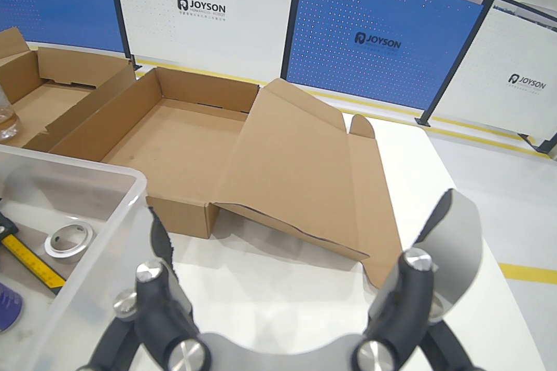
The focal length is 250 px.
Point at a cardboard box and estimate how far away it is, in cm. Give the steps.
Location: (285, 166)
Endpoints: (87, 119), (389, 199)
Size in the image = sqrt((389 - 87)^2 + (199 - 119)^2) = 312 px
True size ≈ 48.0 cm
Distance from the camera = focal length * true size / size in the image = 250 * 48.0 / 312 = 38.5 cm
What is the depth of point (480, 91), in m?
2.234
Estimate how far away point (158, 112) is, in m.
0.483
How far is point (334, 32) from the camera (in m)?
2.054
